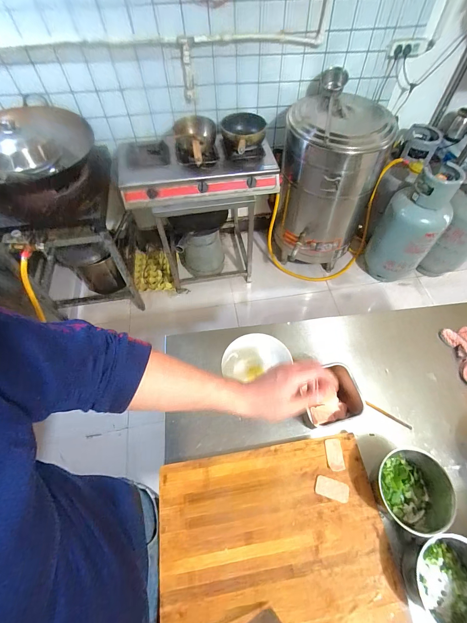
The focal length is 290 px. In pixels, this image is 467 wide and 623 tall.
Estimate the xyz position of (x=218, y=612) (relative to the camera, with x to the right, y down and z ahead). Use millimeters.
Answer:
(-21, 488, 470)

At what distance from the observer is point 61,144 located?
130.4 centimetres

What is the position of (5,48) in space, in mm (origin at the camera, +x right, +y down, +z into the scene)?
(-835, -969, 1169)

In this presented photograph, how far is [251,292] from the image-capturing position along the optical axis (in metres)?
1.924

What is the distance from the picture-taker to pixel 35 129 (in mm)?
1281

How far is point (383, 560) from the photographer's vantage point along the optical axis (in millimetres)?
487

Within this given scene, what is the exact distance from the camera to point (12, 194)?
119.7 centimetres

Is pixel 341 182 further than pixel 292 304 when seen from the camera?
No

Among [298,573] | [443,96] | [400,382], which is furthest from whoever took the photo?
[443,96]

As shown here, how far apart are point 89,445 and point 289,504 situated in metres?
1.230

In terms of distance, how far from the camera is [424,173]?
1.345 metres

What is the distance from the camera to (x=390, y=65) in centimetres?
136.7

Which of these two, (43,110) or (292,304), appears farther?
(292,304)

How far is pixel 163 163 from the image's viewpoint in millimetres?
1396

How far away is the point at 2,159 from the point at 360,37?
5.064ft

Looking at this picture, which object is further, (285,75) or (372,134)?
(285,75)

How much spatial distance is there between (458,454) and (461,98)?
1903 mm

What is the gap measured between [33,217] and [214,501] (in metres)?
1.269

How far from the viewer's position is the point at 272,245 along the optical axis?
1941 mm

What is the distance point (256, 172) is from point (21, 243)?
1.002 m

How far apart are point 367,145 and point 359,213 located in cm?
45.2

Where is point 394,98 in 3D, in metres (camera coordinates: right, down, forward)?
(0.850, -1.110, 1.496)

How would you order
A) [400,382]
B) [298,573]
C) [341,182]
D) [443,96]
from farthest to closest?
[443,96] > [341,182] > [400,382] > [298,573]
